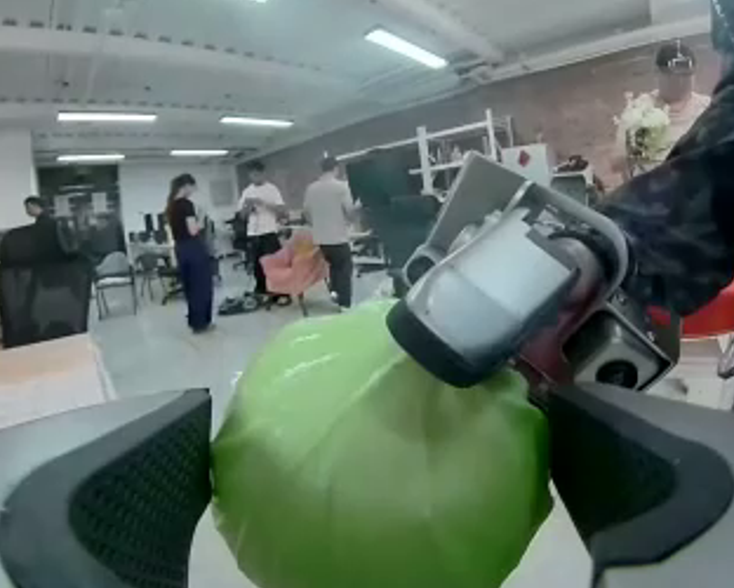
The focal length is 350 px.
At what distance from the camera does point [577, 34] appear?
a: 0.96 metres b: 2.98 metres c: 1.40 metres d: 2.04 metres
b
At what distance from the camera does point [71, 85] appear?
a: 1.37 metres b: 4.45 metres c: 3.00 metres d: 2.03 metres
c
At what distance from the camera does point [622, 50] appear?
a: 9.43 metres b: 2.74 metres c: 5.09 metres
b
At what distance from the camera does point [52, 118] appear?
a: 3.66 metres b: 14.66 metres c: 1.83 metres d: 7.33 metres
a
